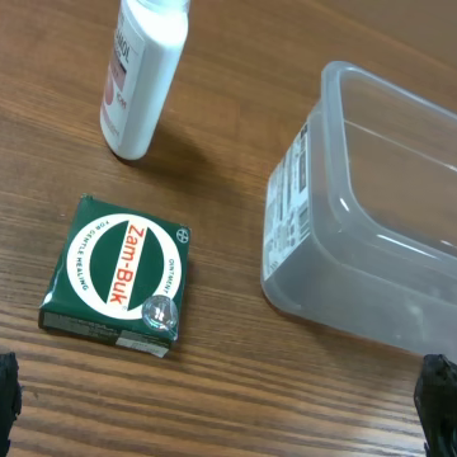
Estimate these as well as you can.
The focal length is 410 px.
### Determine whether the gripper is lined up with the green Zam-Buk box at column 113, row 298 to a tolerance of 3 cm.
no

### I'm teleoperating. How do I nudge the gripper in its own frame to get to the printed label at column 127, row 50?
left 4.7 cm; up 6.2 cm; forward 15.7 cm

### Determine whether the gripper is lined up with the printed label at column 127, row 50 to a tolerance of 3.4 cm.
no

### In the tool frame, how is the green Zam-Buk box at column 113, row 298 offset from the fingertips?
left 4.8 cm; down 3.9 cm; forward 8.4 cm

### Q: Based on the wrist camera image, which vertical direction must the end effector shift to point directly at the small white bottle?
up

